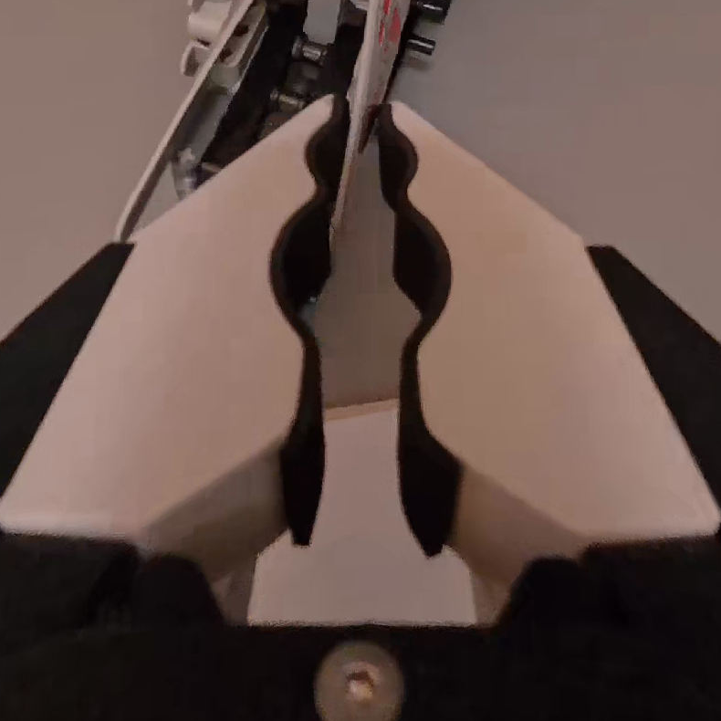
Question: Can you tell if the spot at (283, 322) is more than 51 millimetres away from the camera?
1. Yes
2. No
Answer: 1

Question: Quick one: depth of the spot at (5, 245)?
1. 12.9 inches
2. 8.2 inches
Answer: 2

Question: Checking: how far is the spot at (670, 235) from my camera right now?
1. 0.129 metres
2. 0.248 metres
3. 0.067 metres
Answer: 2

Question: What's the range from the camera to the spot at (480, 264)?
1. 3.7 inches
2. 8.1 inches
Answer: 1

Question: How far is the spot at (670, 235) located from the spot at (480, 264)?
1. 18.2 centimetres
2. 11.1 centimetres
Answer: 1

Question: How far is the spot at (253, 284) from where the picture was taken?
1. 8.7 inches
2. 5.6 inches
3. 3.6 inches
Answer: 3

